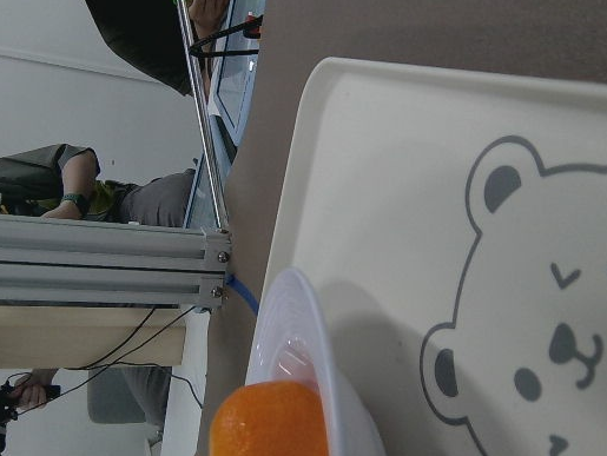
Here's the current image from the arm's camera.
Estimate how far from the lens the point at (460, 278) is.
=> 19.9 cm.
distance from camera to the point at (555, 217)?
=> 16.1 cm.
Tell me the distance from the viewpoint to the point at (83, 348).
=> 106.7 cm.
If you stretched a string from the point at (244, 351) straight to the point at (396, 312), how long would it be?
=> 21.1 cm.
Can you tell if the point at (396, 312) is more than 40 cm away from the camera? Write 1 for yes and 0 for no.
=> 0
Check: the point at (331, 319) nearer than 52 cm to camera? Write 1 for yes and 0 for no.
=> 1
